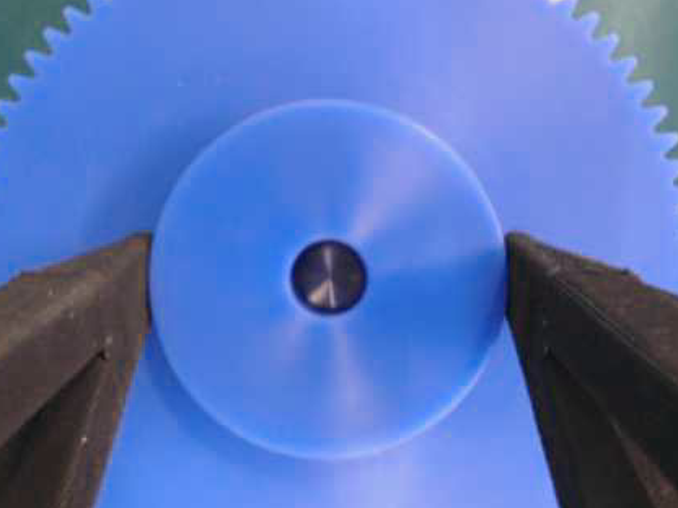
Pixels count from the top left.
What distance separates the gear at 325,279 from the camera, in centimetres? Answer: ~16.1cm
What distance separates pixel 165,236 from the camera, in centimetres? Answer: ~15.9cm
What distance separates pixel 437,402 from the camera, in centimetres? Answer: ~16.2cm
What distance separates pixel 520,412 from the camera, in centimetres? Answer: ~16.8cm
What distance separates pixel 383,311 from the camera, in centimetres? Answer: ~16.1cm
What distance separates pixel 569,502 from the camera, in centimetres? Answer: ~13.0cm
